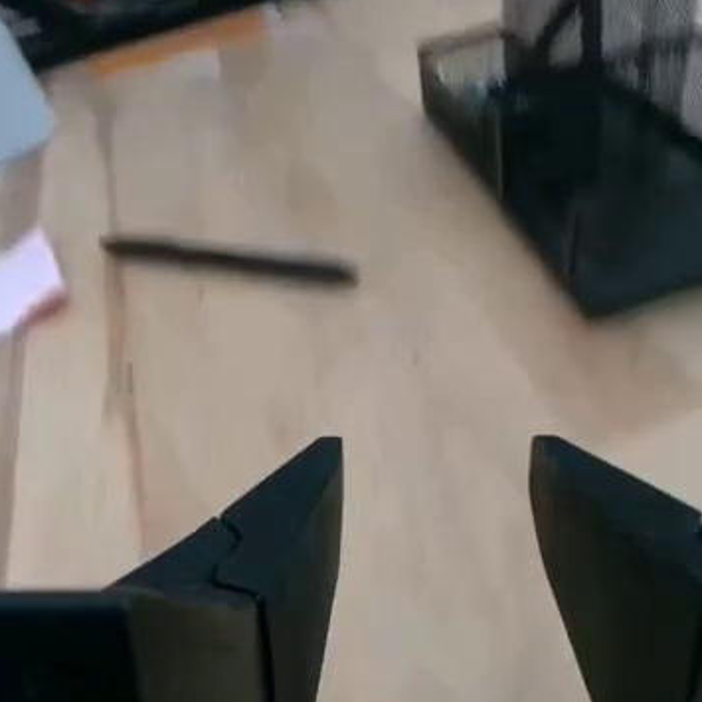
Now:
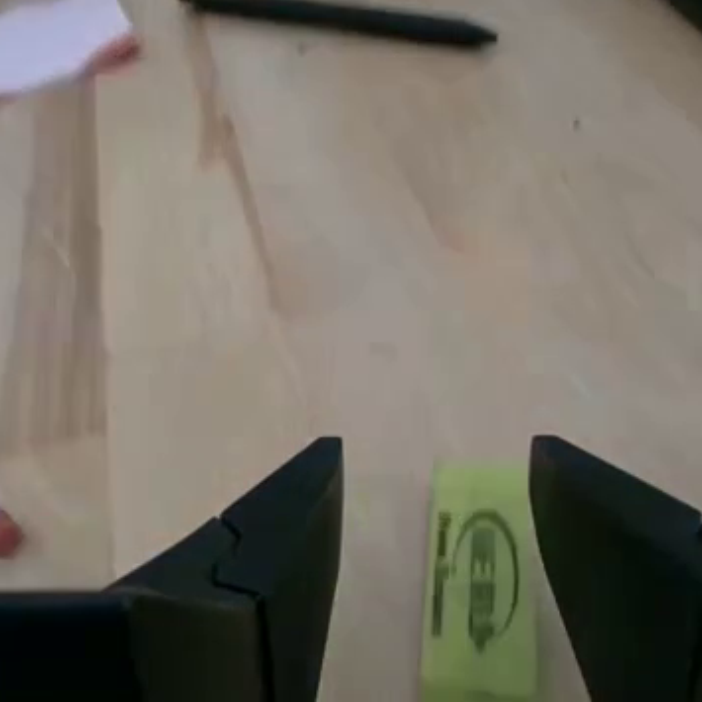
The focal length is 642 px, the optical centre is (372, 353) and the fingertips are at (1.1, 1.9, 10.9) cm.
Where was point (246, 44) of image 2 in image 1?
[155, 291]
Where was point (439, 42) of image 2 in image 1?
[313, 281]
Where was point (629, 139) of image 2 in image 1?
[459, 371]
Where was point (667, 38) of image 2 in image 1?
[503, 265]
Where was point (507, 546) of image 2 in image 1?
out of view
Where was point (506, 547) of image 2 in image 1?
out of view
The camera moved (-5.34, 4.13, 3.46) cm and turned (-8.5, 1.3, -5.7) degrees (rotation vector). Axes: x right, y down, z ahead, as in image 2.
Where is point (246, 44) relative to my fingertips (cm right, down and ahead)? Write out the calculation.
Match in image 1: (155, 291)
Lens distortion: small
With the camera's turn undone = (155, 291) rotated by (8.5, -1.3, 5.7) degrees = (145, 169)
Parallax in y = 169 − 44 = 125 px
Pixels from centre = 169 − 353 = -184 px
Depth = (focal length × move down − pixels from centre × move ahead) ÷ parallax = (642 × 4.13 − (-184) × 3.46) ÷ 125 = (2651.46 − (-636.64)) ÷ 125 = 3288.1 ÷ 125 = 26.3 cm
Right of the camera = (x − centre x) × depth ÷ focal length = (246 − 372) × 26.3 ÷ 642 = -5.2 cm
Down from the camera = (y − centre y) × depth ÷ focal length = (44 − 353) × 26.3 ÷ 642 = -12.7 cm
From the fingertips = (right, down, depth) − fingertips = (-5.2, -12.7, 26.3) − (1.1, 1.9, 10.9) = (-6.3, -14.6, 15.4) cm
If I closed now, would that point be between the fingertips? no
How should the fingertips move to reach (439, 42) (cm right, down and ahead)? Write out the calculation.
Match in image 1: (313, 281)
Lens distortion: small
With the camera's turn undone = (313, 281) rotated by (8.5, -1.3, 5.7) degrees = (309, 176)
Parallax in y = 176 − 42 = 134 px
Pixels from centre = 176 − 353 = -177 px
Depth = (focal length × move down − pixels from centre × move ahead) ÷ parallax = (642 × 4.13 − (-177) × 3.46) ÷ 134 = (2651.46 − (-612.42)) ÷ 134 = 3263.88 ÷ 134 = 24.4 cm
Right of the camera = (x − centre x) × depth ÷ focal length = (439 − 372) × 24.4 ÷ 642 = 2.5 cm
Down from the camera = (y − centre y) × depth ÷ focal length = (42 − 353) × 24.4 ÷ 642 = -11.8 cm
From the fingertips = (right, down, depth) − fingertips = (2.5, -11.8, 24.4) − (1.1, 1.9, 10.9) = (1.4, -13.7, 13.5) cm
If I closed now, would that point be between the fingertips? no
